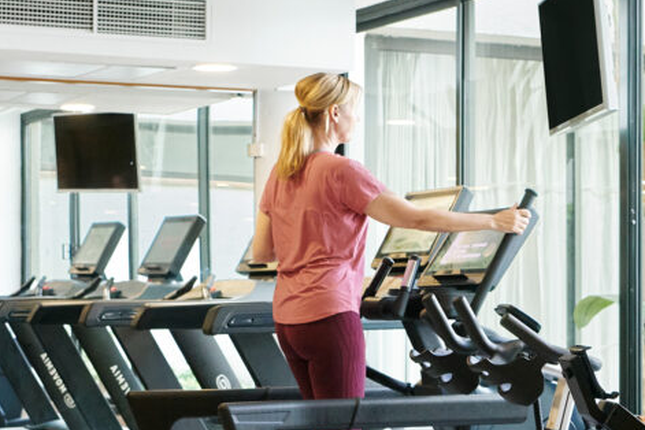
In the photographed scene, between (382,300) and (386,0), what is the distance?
12.7 feet

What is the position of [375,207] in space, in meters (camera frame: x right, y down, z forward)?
(0.16, -0.02, 4.34)

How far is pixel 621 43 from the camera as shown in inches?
252

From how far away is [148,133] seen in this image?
743cm

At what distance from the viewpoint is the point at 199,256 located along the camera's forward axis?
762 centimetres

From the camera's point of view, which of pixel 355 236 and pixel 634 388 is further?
pixel 634 388

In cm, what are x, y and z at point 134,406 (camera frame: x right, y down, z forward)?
(-55, 56, 435)

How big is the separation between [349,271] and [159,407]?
69cm

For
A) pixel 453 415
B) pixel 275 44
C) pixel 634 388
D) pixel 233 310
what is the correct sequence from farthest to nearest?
pixel 275 44 > pixel 634 388 > pixel 233 310 > pixel 453 415

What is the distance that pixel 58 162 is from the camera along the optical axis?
24.0 ft

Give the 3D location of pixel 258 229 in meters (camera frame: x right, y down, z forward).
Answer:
(-0.20, 0.05, 4.78)

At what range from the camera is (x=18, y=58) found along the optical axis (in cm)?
707

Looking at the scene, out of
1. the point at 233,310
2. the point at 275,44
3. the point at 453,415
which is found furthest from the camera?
the point at 275,44

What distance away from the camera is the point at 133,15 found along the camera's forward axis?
7221 mm

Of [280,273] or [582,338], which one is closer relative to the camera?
[280,273]

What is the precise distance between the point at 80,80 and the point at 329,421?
12.3 feet

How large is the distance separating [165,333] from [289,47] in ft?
5.10

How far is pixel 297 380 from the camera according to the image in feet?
14.9

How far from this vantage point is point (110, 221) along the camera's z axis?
7.27m

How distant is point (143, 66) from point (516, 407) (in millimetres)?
3608

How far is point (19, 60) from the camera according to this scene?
7098mm

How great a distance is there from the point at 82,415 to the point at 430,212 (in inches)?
130
